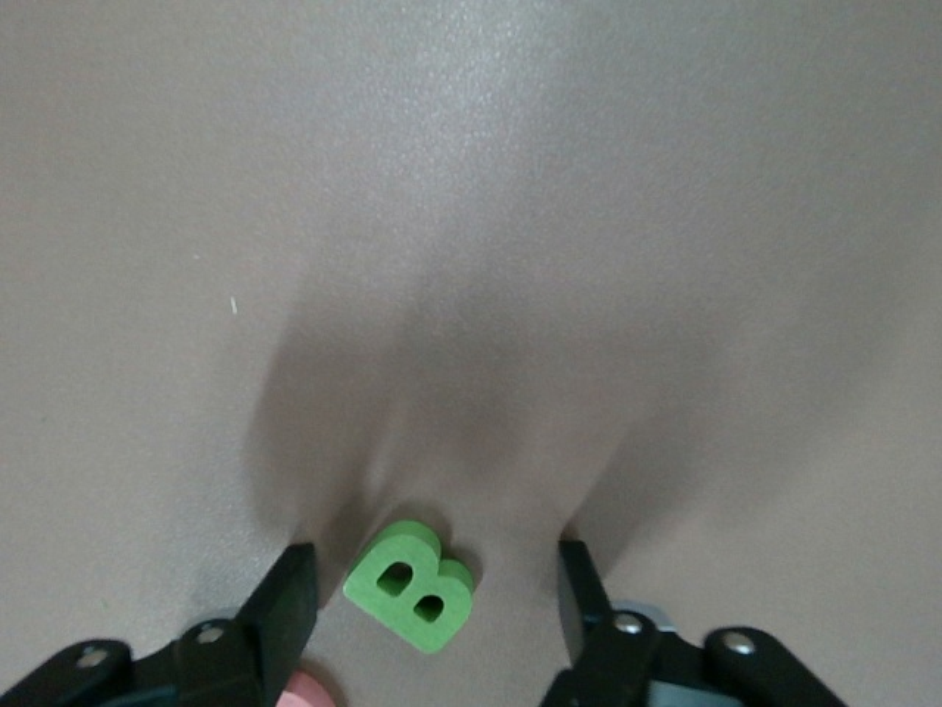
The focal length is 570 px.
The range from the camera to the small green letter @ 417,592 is 5.7in.
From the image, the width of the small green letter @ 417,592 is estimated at 1.3in.
